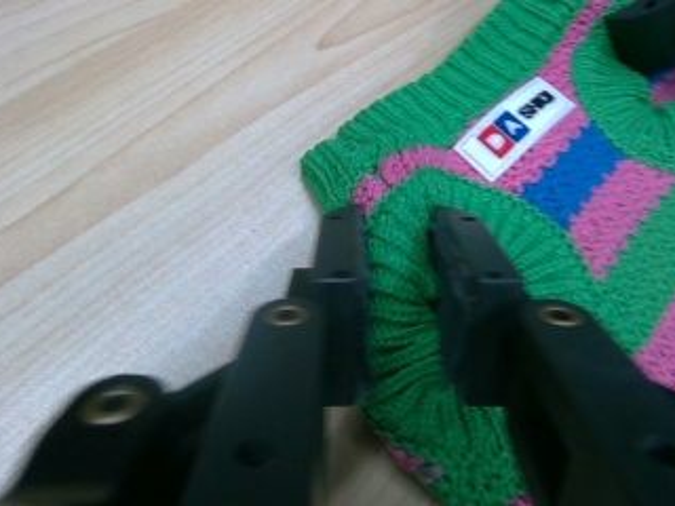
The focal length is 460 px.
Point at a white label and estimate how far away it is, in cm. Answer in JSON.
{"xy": [511, 127], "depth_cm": 12.0}
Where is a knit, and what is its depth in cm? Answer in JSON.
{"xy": [646, 216], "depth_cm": 11.0}
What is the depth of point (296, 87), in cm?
13.3
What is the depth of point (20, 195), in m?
0.112
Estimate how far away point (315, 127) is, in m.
0.129
